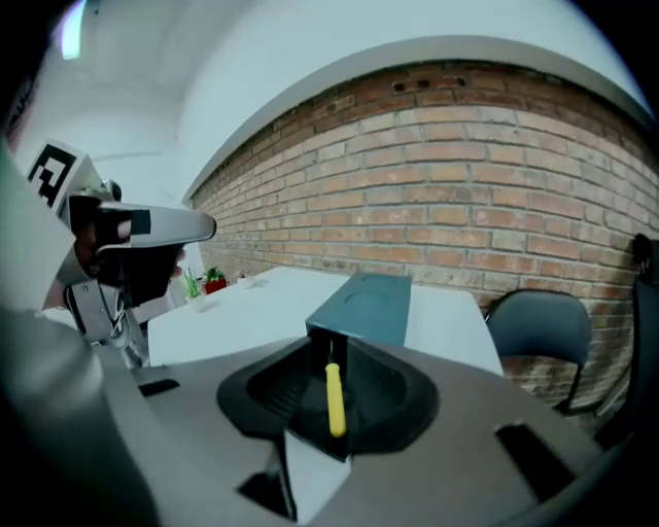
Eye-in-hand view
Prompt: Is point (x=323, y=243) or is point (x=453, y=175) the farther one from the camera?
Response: point (x=323, y=243)

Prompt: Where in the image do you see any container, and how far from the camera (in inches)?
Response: (x=366, y=307), 10 inches

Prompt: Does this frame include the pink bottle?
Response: Nope

